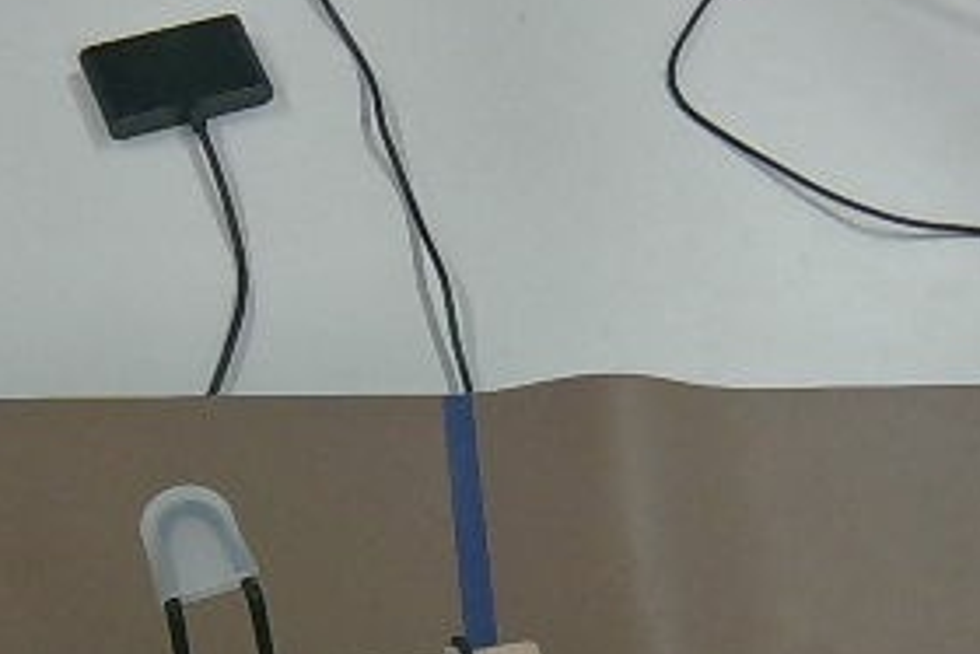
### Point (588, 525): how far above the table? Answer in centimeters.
Point (588, 525) is 0.0 cm above the table.

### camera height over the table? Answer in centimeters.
The camera is 46.5 cm above the table.

